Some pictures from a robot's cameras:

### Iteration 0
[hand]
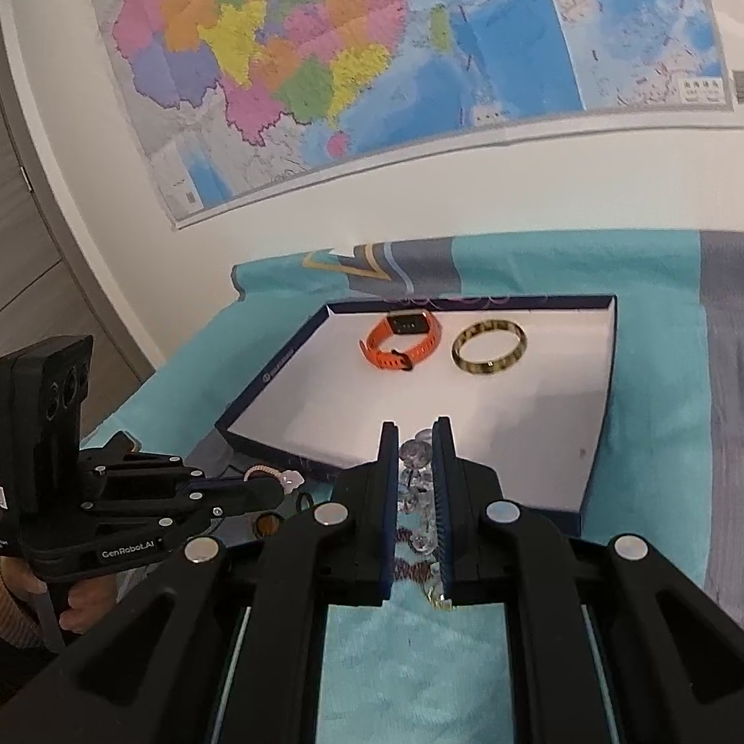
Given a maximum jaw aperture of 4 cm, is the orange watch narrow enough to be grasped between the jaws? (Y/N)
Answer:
N.
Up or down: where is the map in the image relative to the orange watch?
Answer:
Up.
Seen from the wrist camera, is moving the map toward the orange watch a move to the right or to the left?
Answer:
Right.

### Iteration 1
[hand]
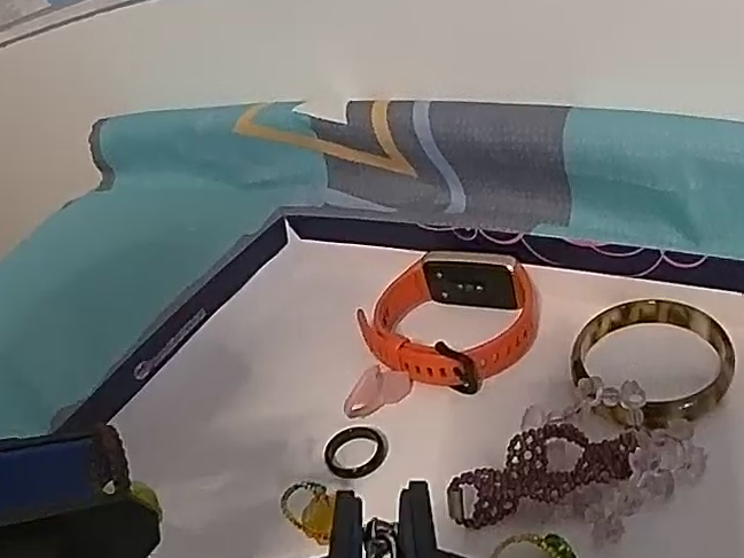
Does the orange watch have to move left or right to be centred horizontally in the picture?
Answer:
Left.

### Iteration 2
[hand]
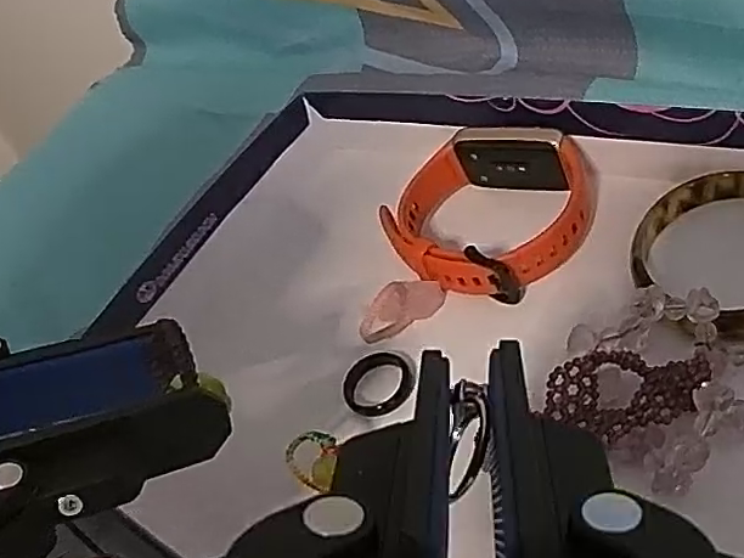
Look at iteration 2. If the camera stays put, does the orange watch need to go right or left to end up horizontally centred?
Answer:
Left.
